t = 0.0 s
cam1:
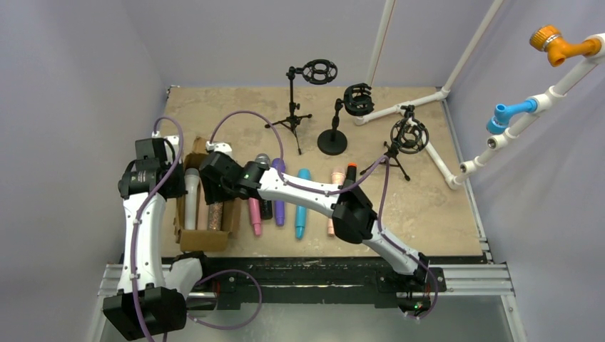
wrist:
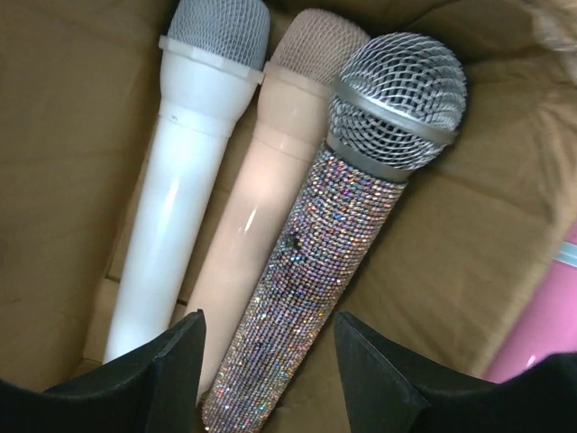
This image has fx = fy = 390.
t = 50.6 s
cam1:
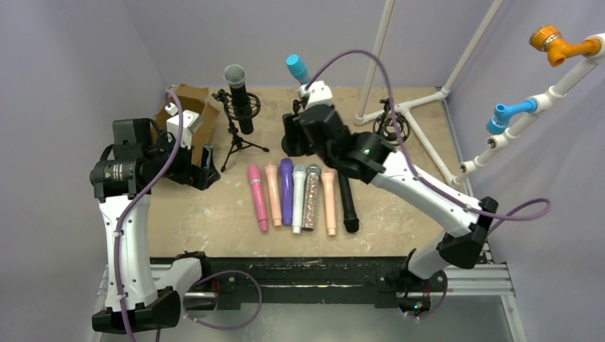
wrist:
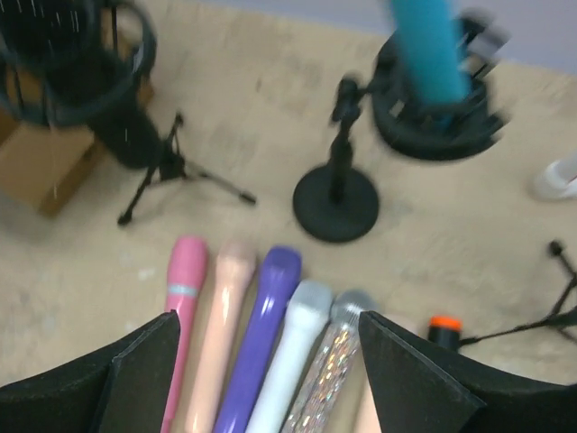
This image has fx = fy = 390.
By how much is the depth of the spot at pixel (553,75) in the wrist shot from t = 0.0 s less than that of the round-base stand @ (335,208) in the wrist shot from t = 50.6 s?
372 millimetres
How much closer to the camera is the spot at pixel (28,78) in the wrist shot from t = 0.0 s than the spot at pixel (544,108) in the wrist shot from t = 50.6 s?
414 millimetres
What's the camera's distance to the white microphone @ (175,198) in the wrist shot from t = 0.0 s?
187 millimetres
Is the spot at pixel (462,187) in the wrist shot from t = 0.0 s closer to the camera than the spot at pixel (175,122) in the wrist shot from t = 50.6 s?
Yes
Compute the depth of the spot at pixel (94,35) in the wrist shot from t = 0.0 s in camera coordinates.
139 millimetres
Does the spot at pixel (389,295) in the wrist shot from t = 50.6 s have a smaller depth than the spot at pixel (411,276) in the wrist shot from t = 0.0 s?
No
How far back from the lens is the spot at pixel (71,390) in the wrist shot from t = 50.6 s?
66 millimetres
